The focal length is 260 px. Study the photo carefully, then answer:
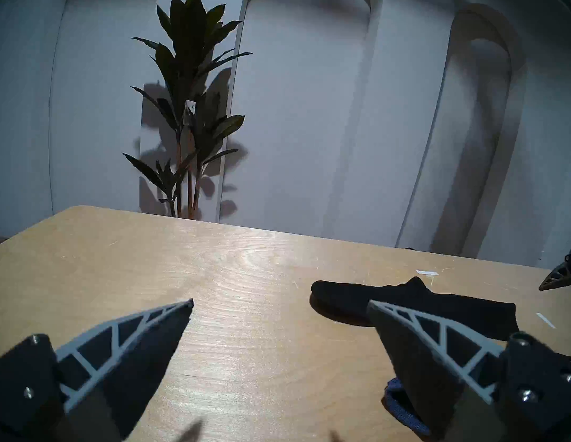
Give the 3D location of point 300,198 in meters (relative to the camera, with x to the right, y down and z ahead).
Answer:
(0.108, -0.165, 1.885)

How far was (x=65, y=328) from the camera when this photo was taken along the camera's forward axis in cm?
19.1

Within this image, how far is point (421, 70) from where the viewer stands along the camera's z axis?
1.497 meters

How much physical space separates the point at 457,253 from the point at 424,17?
1877mm

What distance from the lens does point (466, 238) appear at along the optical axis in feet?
6.991

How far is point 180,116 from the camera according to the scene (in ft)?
4.232

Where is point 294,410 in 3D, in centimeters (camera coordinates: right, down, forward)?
(0.7, 13.7, 16.9)

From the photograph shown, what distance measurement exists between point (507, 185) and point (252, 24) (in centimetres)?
218.2

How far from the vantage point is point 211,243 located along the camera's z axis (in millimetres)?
405

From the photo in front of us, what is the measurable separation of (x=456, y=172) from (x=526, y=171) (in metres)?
0.596

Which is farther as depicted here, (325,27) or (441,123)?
(441,123)

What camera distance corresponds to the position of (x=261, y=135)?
1726 millimetres

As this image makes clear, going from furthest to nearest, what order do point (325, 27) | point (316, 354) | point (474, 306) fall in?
point (325, 27) → point (474, 306) → point (316, 354)

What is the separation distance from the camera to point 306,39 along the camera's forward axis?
5.105ft

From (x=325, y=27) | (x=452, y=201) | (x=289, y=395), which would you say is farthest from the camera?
(x=452, y=201)

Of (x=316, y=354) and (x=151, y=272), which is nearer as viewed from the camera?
(x=316, y=354)

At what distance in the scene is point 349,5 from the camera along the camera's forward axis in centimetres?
150.4

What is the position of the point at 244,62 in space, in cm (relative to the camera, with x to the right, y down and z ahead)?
(-25.8, -100.5, 157.3)

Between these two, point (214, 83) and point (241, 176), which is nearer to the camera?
point (214, 83)

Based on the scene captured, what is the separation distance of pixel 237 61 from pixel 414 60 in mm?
1104

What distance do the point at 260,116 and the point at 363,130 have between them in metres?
0.671

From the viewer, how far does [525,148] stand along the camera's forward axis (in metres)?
1.707

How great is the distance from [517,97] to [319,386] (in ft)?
8.431
